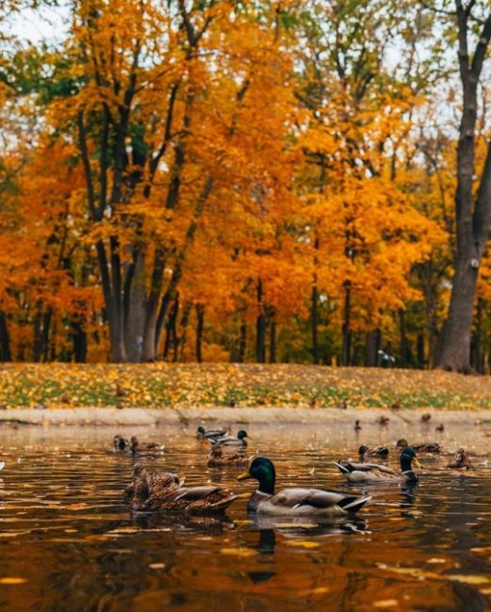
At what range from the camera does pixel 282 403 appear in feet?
88.4

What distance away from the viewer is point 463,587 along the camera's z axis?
558cm

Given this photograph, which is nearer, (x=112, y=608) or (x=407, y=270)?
(x=112, y=608)

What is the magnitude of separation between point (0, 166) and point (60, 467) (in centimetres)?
3105

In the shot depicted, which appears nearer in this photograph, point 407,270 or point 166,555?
point 166,555

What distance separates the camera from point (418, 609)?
5047 mm

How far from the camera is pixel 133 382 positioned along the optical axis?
2698 cm

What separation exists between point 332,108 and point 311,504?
35770 millimetres

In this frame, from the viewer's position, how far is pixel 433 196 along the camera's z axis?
57.2 m

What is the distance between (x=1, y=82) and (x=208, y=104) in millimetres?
8131

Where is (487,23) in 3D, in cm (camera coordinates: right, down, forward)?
(1000, -1169, 3769)

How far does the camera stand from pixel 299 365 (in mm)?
34250

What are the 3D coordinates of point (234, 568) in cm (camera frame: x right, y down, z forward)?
(-8, 177, 615)

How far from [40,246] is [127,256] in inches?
600

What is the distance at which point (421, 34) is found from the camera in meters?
45.8

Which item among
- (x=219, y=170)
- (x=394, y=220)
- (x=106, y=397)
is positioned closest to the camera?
(x=106, y=397)

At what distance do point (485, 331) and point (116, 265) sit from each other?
38.5 meters

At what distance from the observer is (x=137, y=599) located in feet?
17.2

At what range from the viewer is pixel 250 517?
8.67 metres

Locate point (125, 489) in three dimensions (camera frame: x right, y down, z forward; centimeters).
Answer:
(-126, 194, 964)

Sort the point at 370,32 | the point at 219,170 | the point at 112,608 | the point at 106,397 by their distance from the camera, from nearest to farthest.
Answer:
the point at 112,608 → the point at 106,397 → the point at 219,170 → the point at 370,32

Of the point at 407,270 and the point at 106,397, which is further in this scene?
the point at 407,270

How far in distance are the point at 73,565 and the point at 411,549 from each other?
253cm
